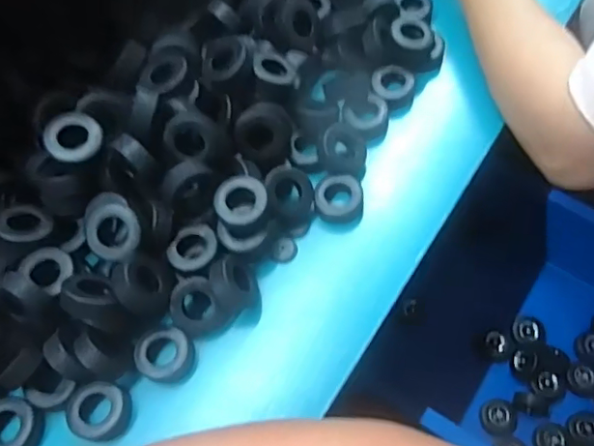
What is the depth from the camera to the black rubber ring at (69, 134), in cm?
38.0
